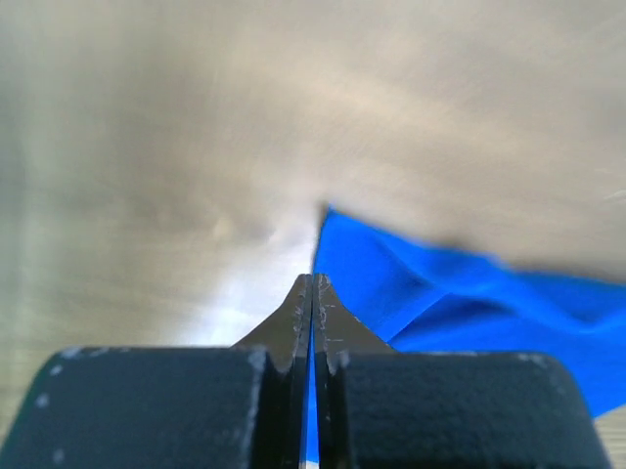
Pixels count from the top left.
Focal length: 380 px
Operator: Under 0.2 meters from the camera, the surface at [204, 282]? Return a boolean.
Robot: false
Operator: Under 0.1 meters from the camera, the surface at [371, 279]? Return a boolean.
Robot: false
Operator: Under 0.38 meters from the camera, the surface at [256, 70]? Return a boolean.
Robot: true
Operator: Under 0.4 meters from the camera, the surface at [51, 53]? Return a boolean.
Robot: true
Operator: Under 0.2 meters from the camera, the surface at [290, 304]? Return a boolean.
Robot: true
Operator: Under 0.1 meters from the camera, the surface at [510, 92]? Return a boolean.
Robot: false
